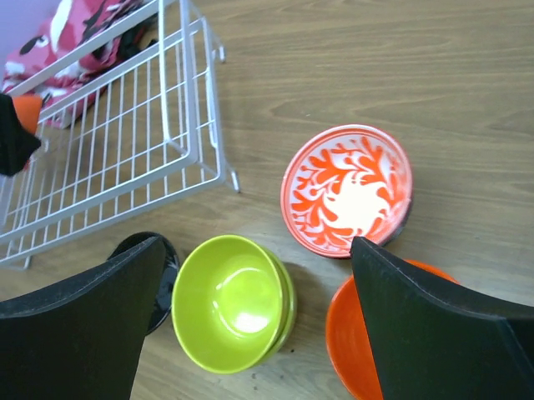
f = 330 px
If the robot shifts sideways to the camera's left, does it go toward or away from the rack at x=143, y=149?
Toward.
With pixel columns counted from the left edge, is the centre column minus the rack at x=143, y=149's column negative or positive?
Positive.
